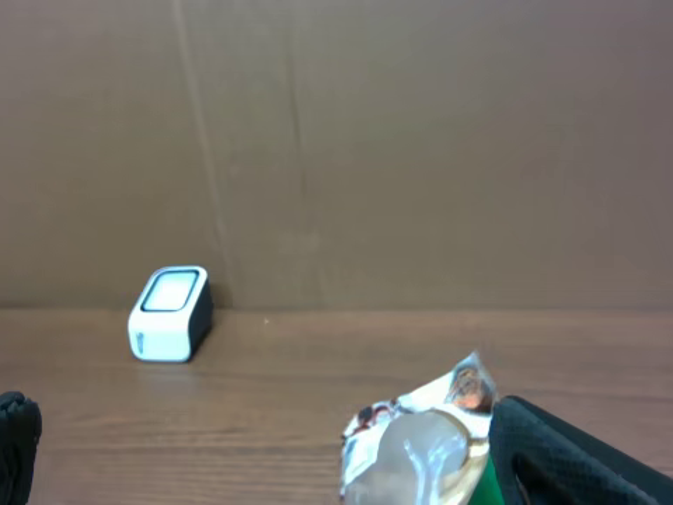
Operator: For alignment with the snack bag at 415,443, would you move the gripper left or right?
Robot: From what I can see, right.
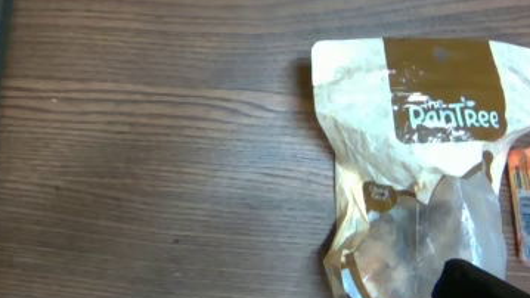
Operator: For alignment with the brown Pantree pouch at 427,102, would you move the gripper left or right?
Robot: From what I can see, right.
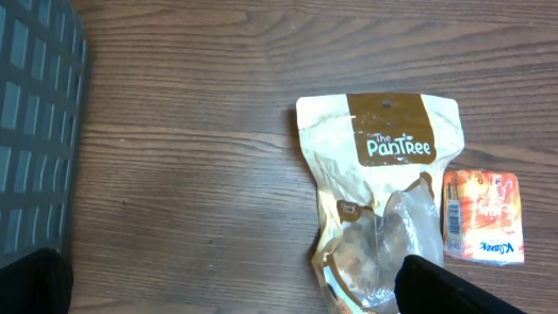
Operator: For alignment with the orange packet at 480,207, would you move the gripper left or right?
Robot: From what I can see, right.
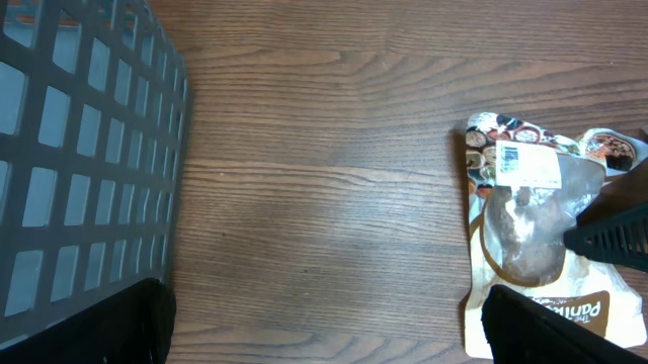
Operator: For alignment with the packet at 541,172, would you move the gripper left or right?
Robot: From what I can see, right.
